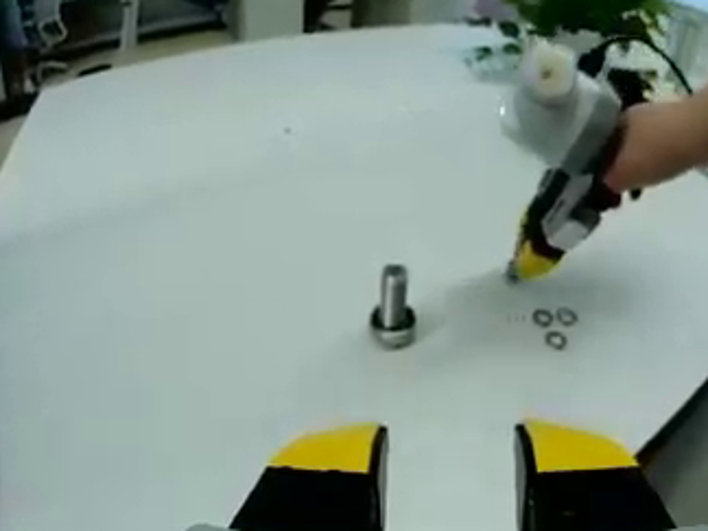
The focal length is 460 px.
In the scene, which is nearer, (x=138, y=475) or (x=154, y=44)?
(x=138, y=475)

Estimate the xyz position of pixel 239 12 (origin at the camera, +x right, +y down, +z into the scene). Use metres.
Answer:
(-0.923, -1.802, 2.969)

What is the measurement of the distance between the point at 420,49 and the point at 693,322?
0.943m

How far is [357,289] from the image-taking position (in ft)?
1.346

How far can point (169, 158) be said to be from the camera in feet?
1.986

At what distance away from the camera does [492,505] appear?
0.256 m

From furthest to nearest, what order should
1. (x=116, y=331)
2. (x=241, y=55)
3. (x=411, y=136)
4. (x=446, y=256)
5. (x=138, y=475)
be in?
(x=241, y=55) > (x=411, y=136) > (x=446, y=256) > (x=116, y=331) > (x=138, y=475)

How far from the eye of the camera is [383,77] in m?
0.867

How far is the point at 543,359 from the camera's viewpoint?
1.121 ft

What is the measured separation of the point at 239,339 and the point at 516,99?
27.8 cm

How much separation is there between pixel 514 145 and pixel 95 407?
0.617 meters

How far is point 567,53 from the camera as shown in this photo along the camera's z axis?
24.5 centimetres

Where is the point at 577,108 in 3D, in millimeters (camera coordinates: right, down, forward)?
(139, -99, 254)

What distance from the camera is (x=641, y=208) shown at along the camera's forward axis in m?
0.506

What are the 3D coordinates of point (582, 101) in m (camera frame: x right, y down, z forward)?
(0.141, -0.103, 0.252)

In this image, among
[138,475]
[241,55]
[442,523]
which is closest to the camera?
[442,523]

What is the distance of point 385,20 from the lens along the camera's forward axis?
135.64 inches

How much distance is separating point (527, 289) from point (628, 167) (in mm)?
165

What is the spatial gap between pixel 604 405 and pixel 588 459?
0.884 feet

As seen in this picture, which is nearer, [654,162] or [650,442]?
[654,162]

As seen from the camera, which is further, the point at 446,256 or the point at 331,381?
the point at 446,256

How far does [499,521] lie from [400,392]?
11.7 cm

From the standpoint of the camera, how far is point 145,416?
1.014ft
